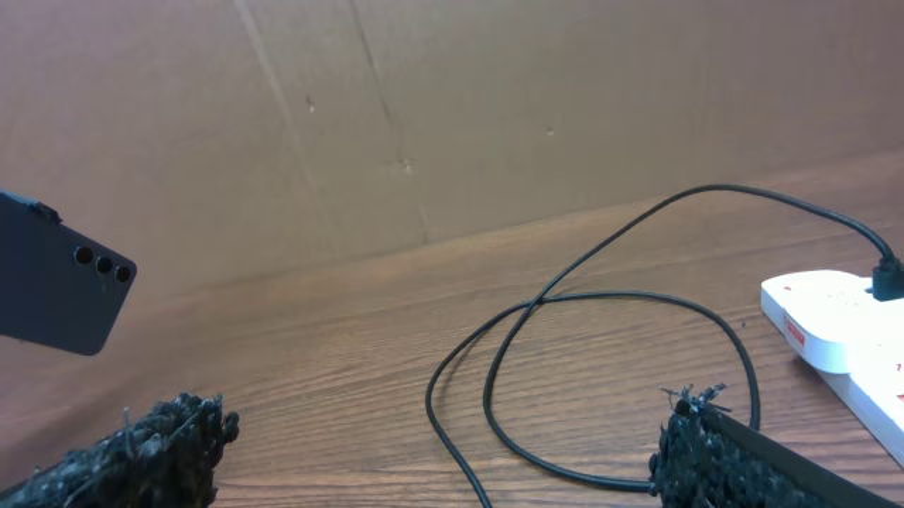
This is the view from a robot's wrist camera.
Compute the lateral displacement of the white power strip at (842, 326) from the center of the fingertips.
Something like 9 in right.
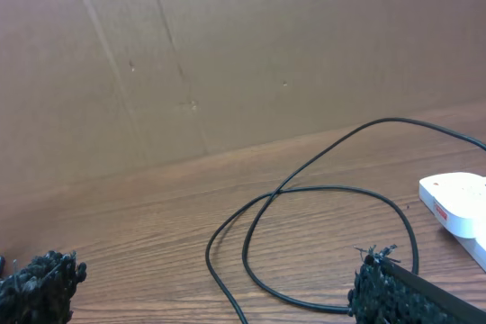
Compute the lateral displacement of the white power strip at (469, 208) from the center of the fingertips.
Something like 9 in right.
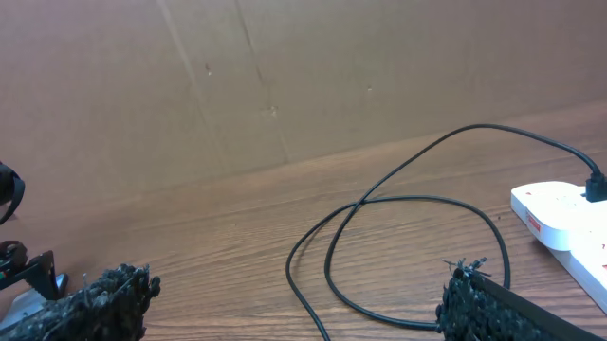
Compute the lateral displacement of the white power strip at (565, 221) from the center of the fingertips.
Something like 9 in right.
